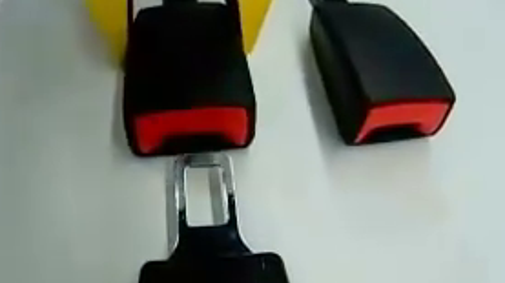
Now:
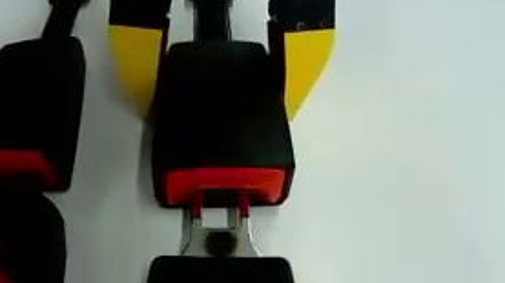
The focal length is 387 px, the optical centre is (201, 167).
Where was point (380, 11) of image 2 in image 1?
out of view
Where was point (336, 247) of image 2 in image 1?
[471, 171]
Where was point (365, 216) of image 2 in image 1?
[483, 147]
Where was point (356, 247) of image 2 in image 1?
[483, 171]
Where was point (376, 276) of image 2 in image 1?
[501, 193]
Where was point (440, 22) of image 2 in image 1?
out of view
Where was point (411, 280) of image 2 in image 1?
out of view
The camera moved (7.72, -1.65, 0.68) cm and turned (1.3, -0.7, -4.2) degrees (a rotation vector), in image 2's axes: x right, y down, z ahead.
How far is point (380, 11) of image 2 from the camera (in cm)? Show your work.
In image 1: out of view, so can't triangulate
Depth by eye ≈ 21.8 cm
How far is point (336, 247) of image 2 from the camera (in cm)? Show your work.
In image 1: (471, 171)
Lens distortion: too large to triangulate
Depth by eye ≈ 14.5 cm
